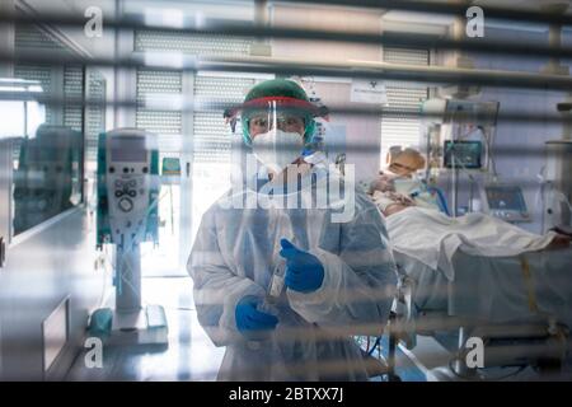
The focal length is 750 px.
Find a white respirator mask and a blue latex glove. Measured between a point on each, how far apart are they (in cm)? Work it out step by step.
White respirator mask: at (277, 149), depth ≈ 217.0 cm
Blue latex glove: at (301, 269), depth ≈ 199.6 cm
Difference in the image plane ≈ 33.9 cm
Depth difference = 217.0 − 199.6 = 17.4 cm
Straight-line distance = √(difference in the image plane² + depth difference²) = √(33.9² + 17.4²) = 38.1 cm
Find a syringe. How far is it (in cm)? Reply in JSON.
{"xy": [271, 296], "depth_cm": 212.2}
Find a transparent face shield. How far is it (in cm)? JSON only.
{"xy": [276, 118], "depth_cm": 216.8}
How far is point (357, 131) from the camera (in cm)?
241.8
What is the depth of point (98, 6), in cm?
212.9
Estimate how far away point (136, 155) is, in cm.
375.6
